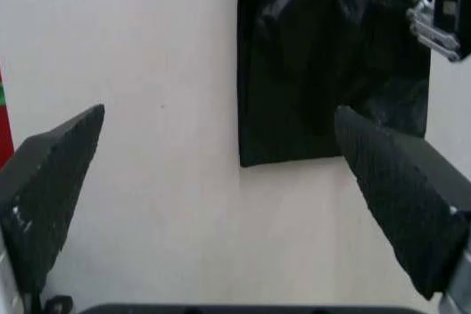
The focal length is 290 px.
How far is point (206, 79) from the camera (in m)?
0.514
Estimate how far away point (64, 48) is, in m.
0.491
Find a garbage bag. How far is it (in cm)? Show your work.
Location: (326, 41)
Endpoints: (237, 32), (409, 32)
Size in pixels = 409 - 237 = 172 px
Real size ≈ 28.6 cm
Depth = focal length × real size / size in pixels = 290 × 28.6 / 172 = 48.2 cm
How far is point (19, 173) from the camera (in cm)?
8.2
